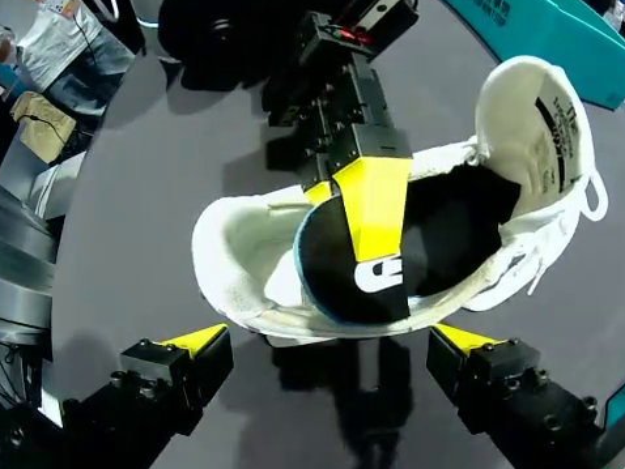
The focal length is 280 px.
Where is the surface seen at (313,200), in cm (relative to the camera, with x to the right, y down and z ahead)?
(0.0, -1.5, 12.5)

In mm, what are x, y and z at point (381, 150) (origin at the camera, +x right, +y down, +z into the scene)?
(23, -29, 91)

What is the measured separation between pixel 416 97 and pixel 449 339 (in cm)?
25.9

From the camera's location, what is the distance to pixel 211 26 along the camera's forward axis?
0.091 meters

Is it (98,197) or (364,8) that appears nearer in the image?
(364,8)

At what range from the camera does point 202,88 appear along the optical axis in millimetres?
296

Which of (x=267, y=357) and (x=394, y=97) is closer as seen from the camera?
(x=267, y=357)

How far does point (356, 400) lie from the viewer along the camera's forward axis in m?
0.168

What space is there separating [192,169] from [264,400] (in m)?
0.215

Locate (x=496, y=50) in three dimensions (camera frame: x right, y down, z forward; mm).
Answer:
(269, -277, 276)

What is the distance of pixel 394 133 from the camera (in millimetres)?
94

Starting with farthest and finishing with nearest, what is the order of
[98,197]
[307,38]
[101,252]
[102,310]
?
[98,197], [101,252], [102,310], [307,38]

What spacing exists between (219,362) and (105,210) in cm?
25.5

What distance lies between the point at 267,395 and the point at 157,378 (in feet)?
0.432

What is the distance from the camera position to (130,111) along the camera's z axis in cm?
30.4

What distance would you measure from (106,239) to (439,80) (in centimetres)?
41.3

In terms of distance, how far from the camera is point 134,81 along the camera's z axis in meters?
0.336

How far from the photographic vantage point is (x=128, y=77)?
0.345 metres

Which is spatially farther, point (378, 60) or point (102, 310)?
point (378, 60)

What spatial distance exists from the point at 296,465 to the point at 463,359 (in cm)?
16.7

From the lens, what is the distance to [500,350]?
2.50 inches

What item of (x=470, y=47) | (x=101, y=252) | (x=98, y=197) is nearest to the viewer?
(x=101, y=252)

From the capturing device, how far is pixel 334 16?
0.307 feet
